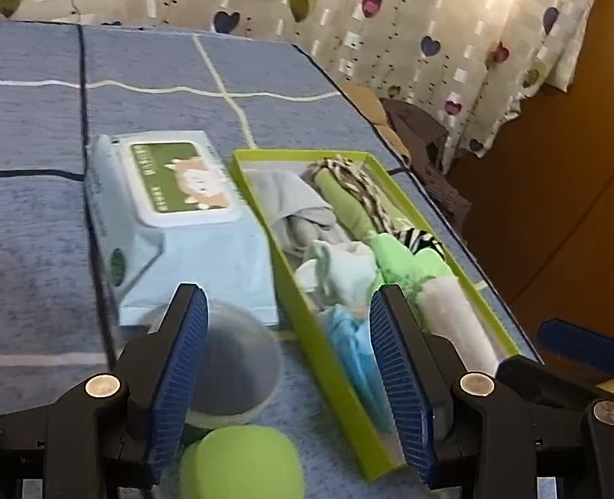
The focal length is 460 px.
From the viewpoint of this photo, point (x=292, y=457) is 20.0cm away.
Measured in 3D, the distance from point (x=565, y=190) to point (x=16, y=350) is 109.3cm.
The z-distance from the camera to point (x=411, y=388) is 8.8cm.
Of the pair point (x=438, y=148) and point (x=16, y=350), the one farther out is point (x=438, y=148).
